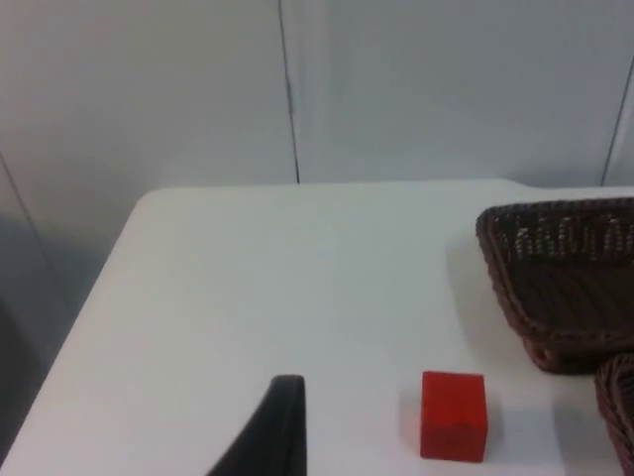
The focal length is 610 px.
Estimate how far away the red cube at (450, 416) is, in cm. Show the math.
Actual size ≈ 4.9 cm
Opposite edges: (420, 415), (487, 418)
Size in the image = √((487 - 420)² + (418 - 415)²) = 67 px
Distance from the camera = focal length · actual size / size in the image = 610 · 4.9 / 67 = 44.6 cm
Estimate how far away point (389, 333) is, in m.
0.594
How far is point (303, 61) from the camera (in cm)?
70.7
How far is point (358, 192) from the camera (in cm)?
79.2
